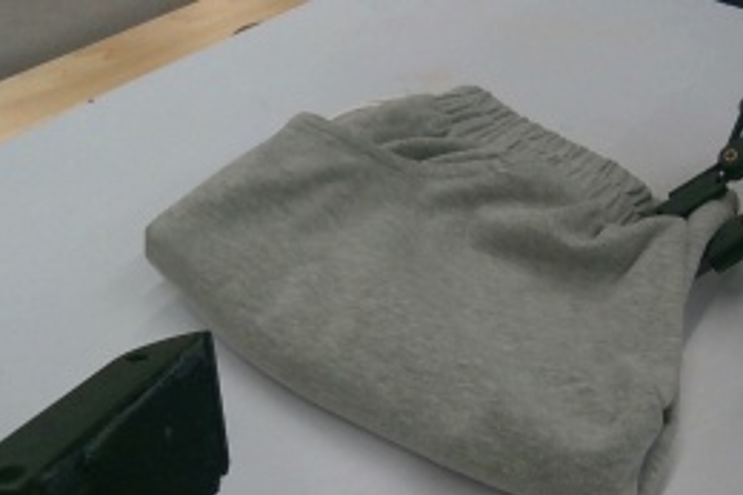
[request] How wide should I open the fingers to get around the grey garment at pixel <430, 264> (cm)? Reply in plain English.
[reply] The grey garment at pixel <430, 264> has a width of 20 centimeters.
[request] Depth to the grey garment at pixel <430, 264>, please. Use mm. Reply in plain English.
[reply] In this image, the depth of the grey garment at pixel <430, 264> is roughly 264 millimeters.
